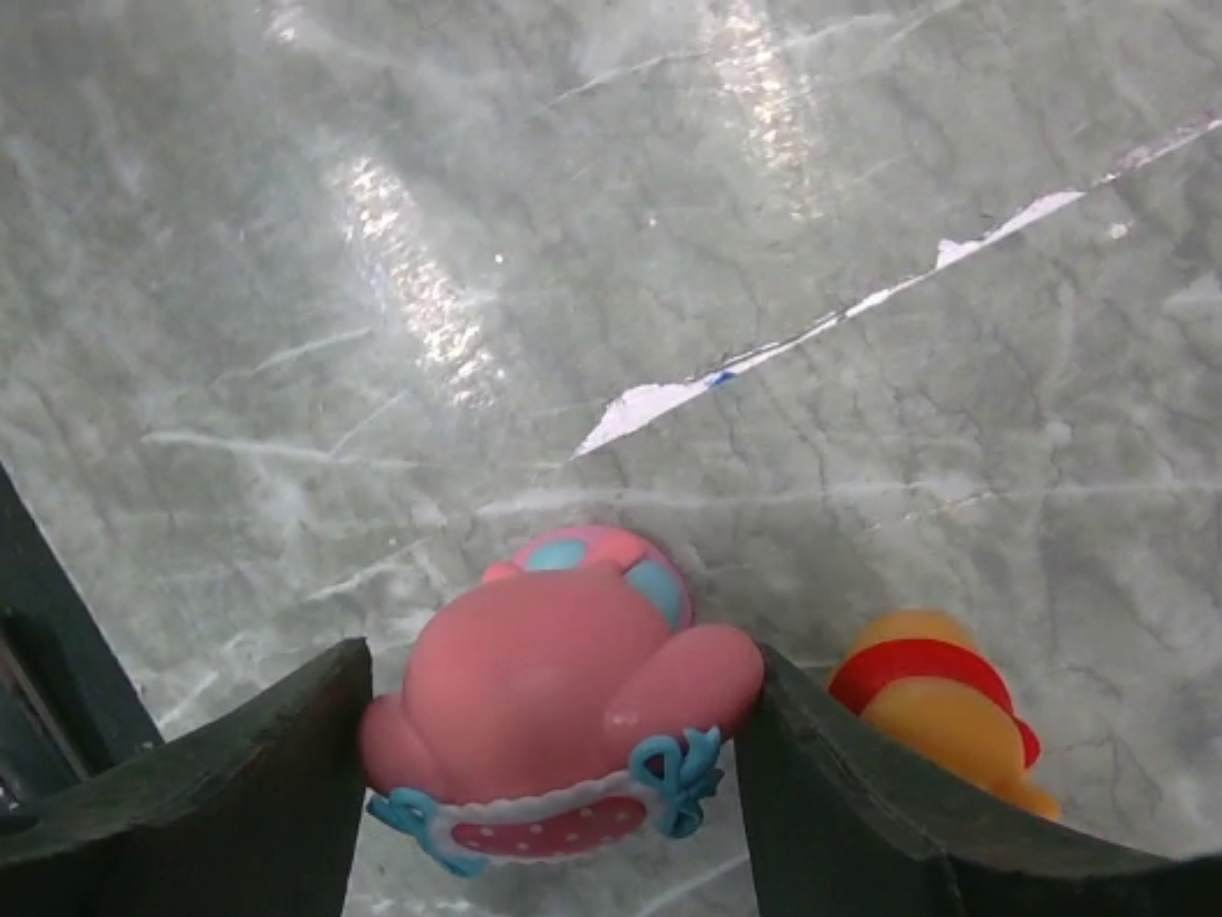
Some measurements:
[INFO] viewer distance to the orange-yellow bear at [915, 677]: 12.5 cm
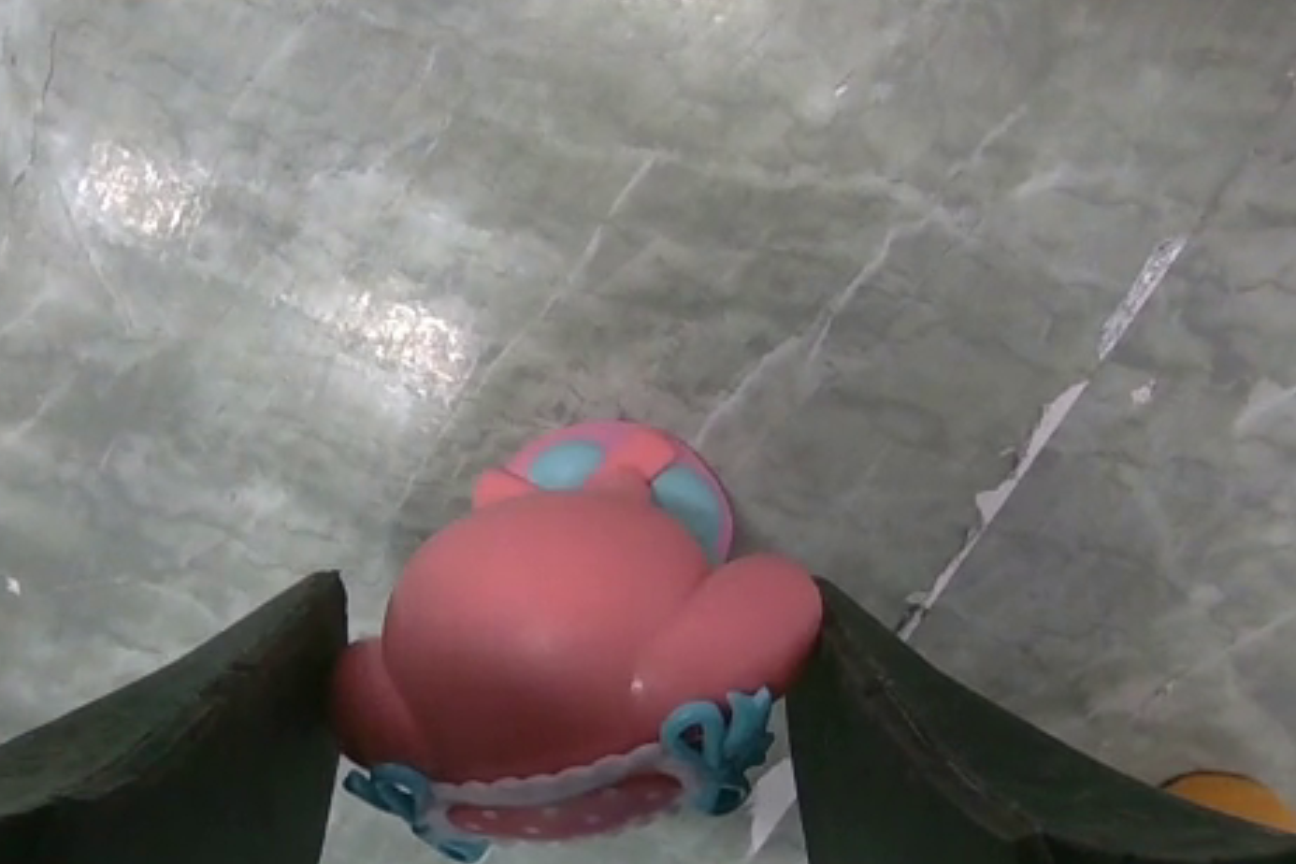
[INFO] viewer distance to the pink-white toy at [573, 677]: 11.0 cm
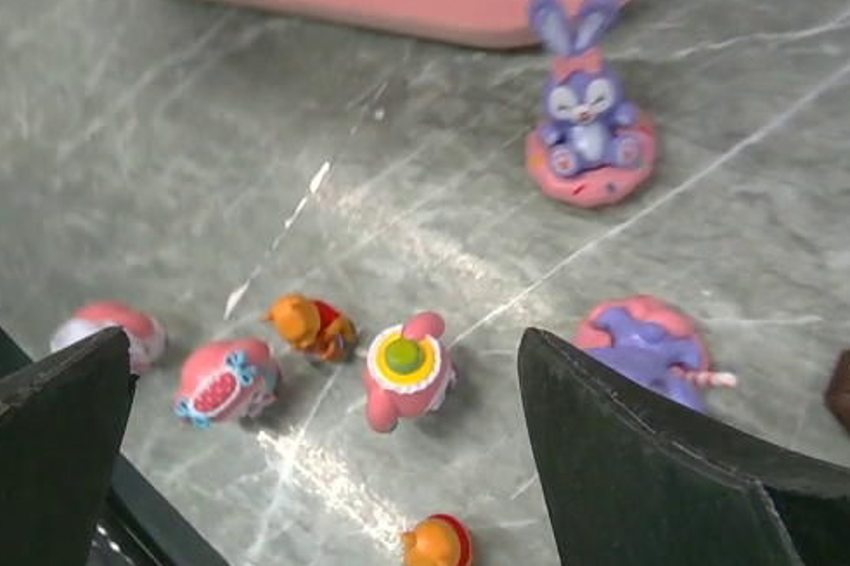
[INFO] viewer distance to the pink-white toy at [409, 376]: 30.0 cm
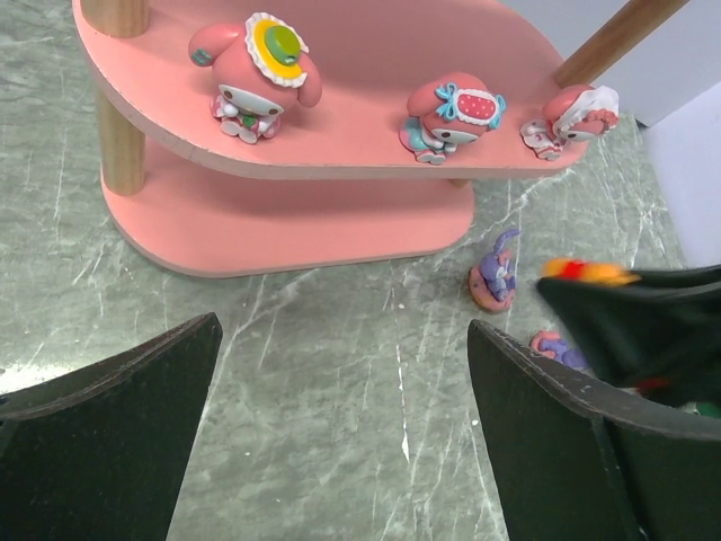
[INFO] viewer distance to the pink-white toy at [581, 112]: 29.3 cm
